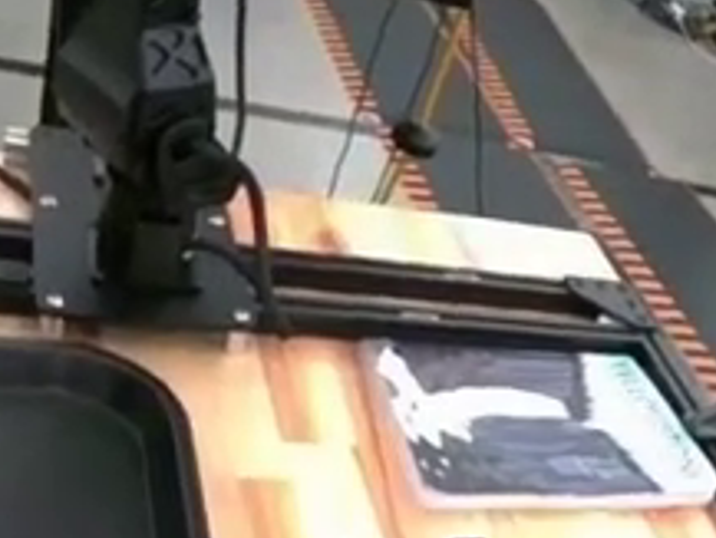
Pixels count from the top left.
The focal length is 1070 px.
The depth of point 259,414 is 25.6 in.
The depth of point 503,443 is 26.5 in.
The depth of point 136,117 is 24.1 in.
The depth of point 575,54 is 155.9 in.
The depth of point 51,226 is 28.0 in.
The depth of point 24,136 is 31.6 in.
